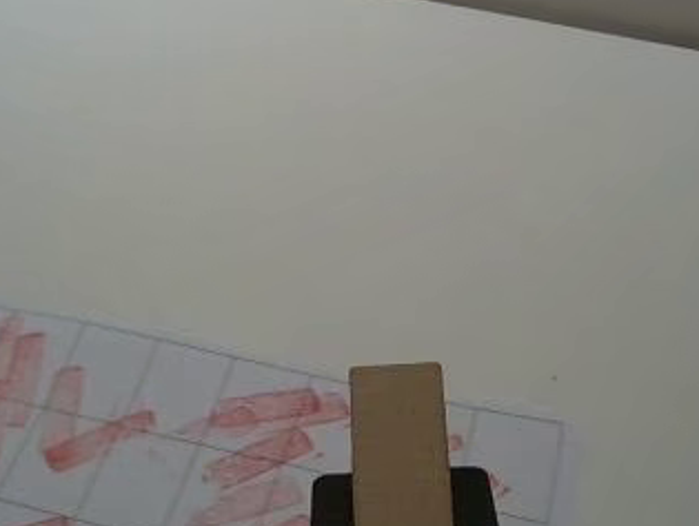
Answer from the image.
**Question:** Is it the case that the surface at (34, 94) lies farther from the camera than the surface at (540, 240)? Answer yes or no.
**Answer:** Yes.

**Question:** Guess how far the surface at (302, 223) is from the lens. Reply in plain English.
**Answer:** About 0.403 meters.

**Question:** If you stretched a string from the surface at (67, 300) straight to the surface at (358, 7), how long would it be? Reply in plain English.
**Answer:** Roughly 0.226 meters.

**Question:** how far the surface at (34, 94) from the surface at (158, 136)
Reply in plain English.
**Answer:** Straight line: 0.078 meters.

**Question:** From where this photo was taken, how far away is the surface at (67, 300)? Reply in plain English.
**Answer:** About 0.386 meters.

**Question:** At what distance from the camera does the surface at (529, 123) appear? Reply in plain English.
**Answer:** It's about 0.430 meters away.

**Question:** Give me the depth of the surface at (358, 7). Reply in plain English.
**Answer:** It's 0.484 meters away.

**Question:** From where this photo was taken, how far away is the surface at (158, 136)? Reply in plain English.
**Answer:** Estimated at 0.442 meters.

